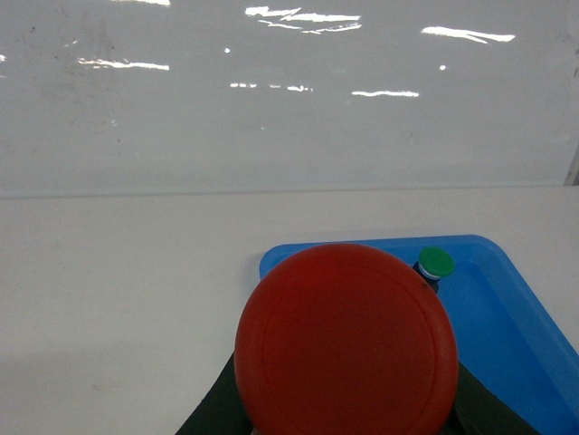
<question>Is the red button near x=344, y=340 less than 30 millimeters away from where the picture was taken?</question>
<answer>Nope</answer>
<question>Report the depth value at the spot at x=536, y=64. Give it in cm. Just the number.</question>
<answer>57.6</answer>
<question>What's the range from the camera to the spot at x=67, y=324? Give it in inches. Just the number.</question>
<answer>14.2</answer>
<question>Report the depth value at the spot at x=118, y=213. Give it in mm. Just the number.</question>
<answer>467</answer>
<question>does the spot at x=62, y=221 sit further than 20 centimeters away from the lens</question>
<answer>Yep</answer>
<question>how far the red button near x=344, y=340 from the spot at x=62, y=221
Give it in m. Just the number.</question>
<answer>0.482</answer>
